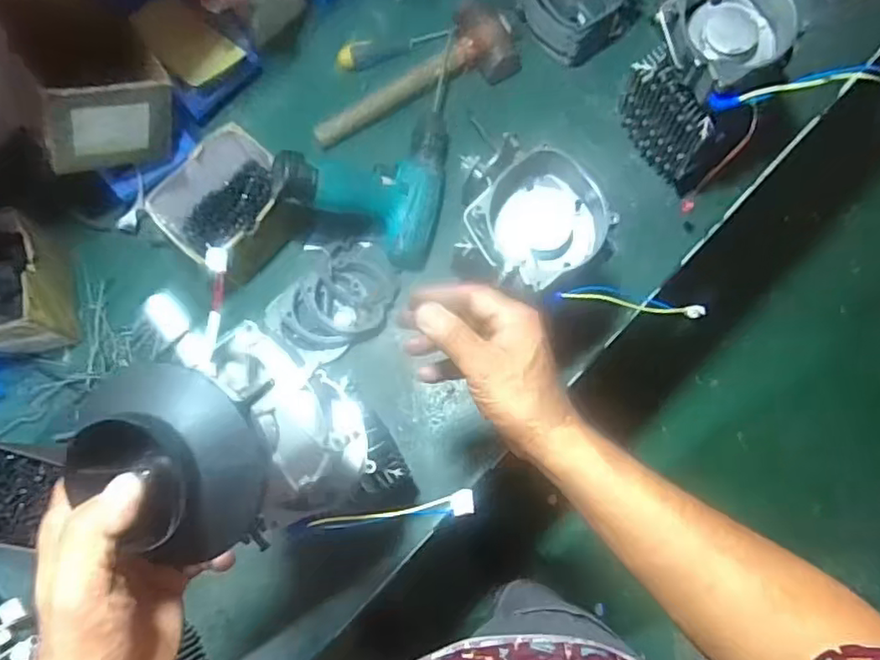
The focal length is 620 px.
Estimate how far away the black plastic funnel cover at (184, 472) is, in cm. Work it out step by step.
Edge pixels: (63, 465), (271, 465)
Real size: about 10.2 cm
Size in pixels = 271 - 63 = 208 px
Distance from the camera = focal length * real size / size in pixels = 620 * 10.2 / 208 = 30.4 cm
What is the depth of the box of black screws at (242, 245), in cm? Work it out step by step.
Edge pixels: (178, 249), (274, 154)
Real size: about 16.4 cm
Size in pixels = sqrt((274 - 178)^2 + (249 - 154)^2) = 135 px
Distance from the camera = focal length * real size / size in pixels = 620 * 16.4 / 135 = 75.3 cm
